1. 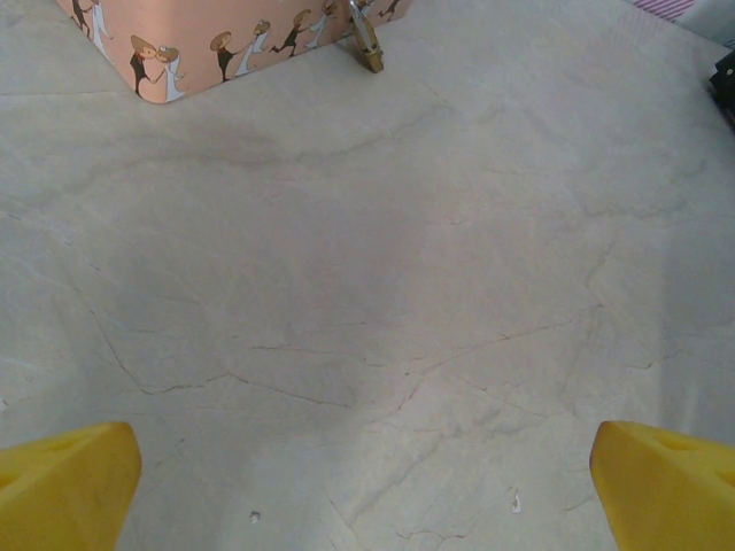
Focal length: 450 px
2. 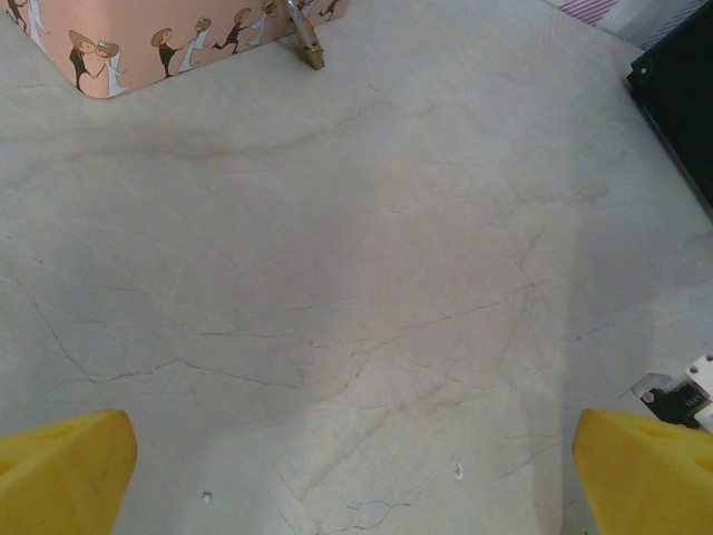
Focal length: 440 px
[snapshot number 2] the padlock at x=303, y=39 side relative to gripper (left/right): left
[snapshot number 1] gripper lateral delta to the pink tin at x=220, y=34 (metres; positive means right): -0.072
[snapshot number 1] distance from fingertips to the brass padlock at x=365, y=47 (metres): 0.278
